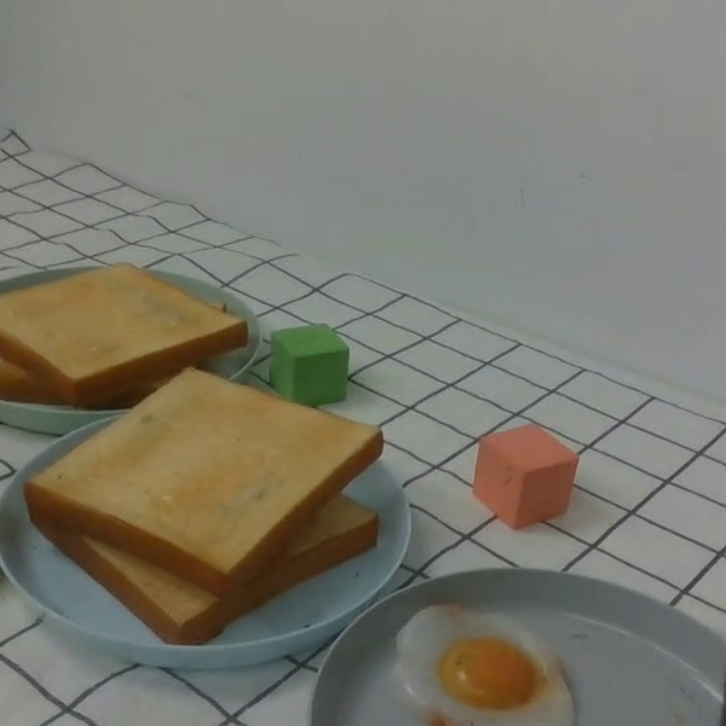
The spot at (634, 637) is 0.0 centimeters above the table.
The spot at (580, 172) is 11.3 centimeters above the table.
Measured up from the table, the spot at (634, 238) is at 8.4 centimeters.
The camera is 32.0 centimeters above the table.
